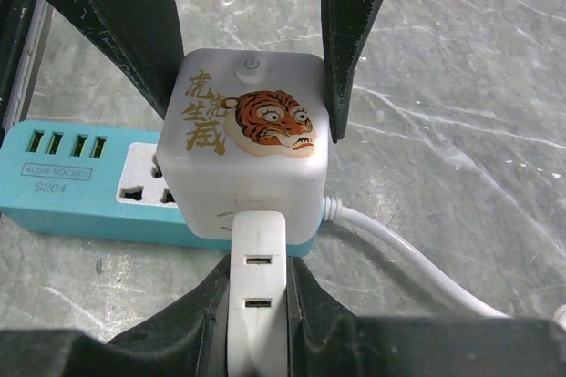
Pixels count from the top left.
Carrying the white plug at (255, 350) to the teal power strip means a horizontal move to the left in the frame.
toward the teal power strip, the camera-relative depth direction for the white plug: farther
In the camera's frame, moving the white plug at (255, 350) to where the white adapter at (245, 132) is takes 0.5 cm to the left, 6.3 cm up and 2.3 cm forward.
